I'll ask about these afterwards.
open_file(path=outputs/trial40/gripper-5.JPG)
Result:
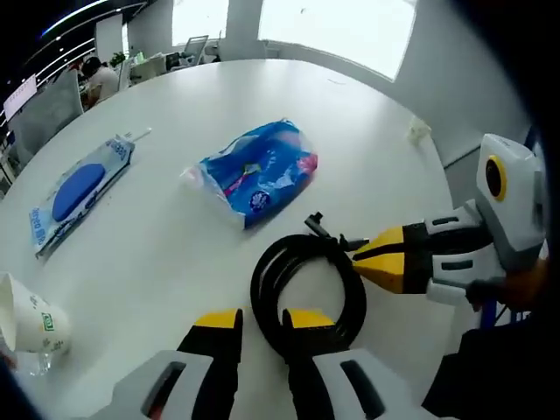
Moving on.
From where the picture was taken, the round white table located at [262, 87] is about 381 mm away.
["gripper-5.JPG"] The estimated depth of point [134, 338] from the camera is 108 mm.
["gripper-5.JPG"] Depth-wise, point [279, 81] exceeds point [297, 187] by 221 mm.
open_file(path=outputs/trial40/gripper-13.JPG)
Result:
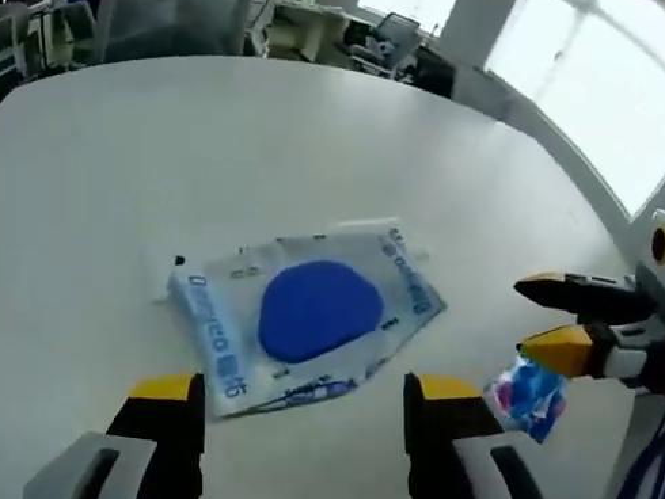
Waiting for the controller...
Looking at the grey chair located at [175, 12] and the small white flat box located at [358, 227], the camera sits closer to the small white flat box.
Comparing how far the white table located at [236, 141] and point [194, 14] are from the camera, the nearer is the white table located at [236, 141].
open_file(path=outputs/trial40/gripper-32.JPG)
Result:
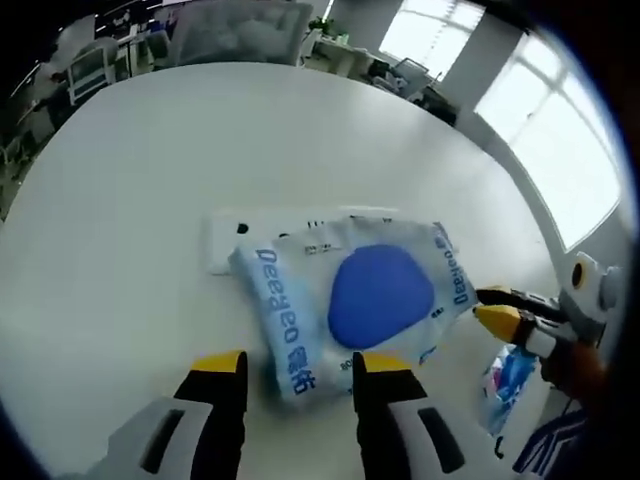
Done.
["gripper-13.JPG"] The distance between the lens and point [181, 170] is 286 mm.
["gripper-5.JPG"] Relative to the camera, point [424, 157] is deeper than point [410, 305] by 180 mm.
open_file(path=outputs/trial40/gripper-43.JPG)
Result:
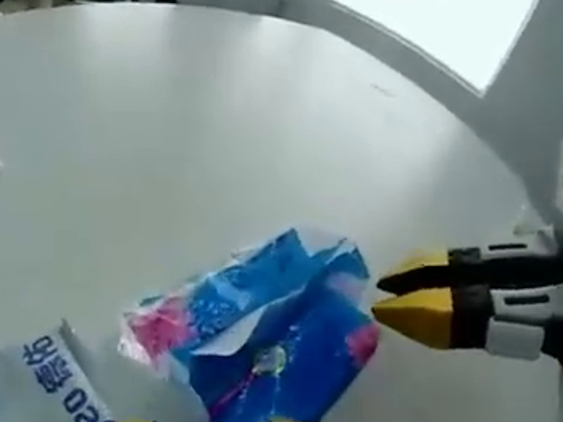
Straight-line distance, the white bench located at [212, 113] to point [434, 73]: 1694 mm.
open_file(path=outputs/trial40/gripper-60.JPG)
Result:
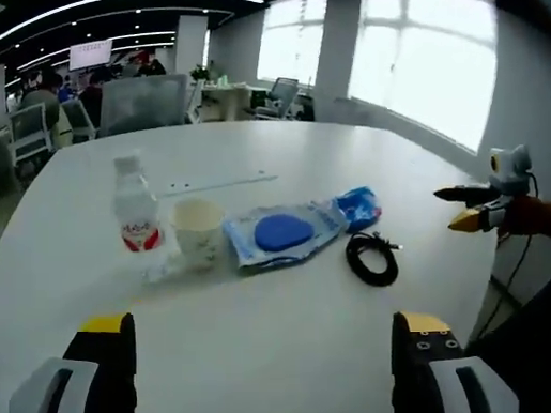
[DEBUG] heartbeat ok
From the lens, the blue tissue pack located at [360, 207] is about 452 mm away.
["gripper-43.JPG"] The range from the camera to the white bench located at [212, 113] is 341 mm.
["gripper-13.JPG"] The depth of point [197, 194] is 273 mm.
